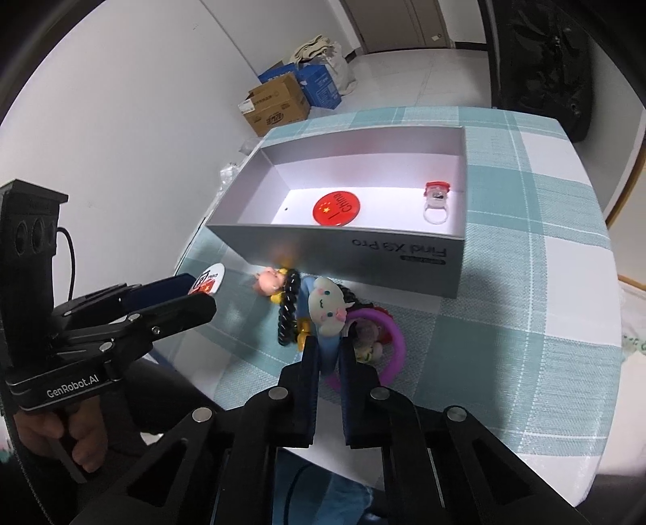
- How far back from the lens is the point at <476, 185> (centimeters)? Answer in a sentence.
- The point at <476, 185> has a depth from the camera of 17.0 cm.
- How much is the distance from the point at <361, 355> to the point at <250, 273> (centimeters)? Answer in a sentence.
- From the point at <361, 355> to the point at <250, 273> it is 13.1 cm.
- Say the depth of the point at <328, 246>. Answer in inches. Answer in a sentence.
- From where the picture was taken, the point at <328, 246> is about 5.5 in away.
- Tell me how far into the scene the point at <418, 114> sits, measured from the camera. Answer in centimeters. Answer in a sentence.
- The point at <418, 114> sits 24.5 cm from the camera.
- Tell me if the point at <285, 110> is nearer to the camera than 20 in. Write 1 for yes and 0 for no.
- 0
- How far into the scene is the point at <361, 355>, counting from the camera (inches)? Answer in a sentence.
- The distance from the camera to the point at <361, 355> is 5.5 in.
